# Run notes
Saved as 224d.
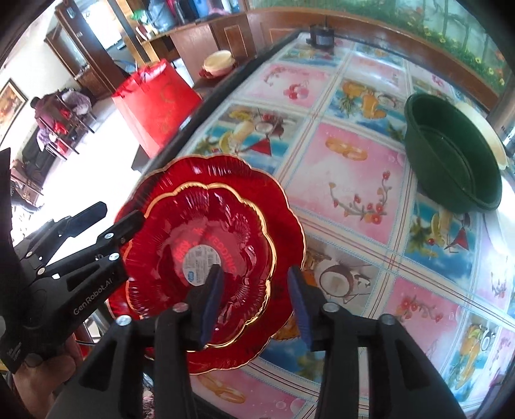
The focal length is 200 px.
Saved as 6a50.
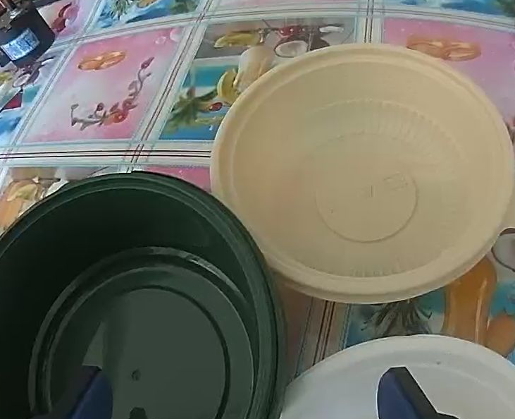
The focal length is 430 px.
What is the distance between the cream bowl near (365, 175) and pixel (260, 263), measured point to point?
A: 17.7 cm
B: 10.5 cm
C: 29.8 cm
B

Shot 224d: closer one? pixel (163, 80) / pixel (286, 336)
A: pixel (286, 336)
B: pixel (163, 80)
A

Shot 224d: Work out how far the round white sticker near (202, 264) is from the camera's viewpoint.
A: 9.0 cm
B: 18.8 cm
B

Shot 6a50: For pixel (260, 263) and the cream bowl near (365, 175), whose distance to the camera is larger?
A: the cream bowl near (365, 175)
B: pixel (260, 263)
A

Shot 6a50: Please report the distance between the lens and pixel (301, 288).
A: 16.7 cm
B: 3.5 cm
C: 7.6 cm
A

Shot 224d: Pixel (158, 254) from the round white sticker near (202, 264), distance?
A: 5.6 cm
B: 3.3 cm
A

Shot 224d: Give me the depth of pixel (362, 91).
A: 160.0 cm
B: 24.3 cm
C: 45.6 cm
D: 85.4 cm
B

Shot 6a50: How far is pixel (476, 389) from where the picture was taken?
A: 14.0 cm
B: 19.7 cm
A

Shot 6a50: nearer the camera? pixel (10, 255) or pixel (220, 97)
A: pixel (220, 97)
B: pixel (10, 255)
B

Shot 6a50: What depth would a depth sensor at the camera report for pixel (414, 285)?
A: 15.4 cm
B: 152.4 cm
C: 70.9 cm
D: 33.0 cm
A

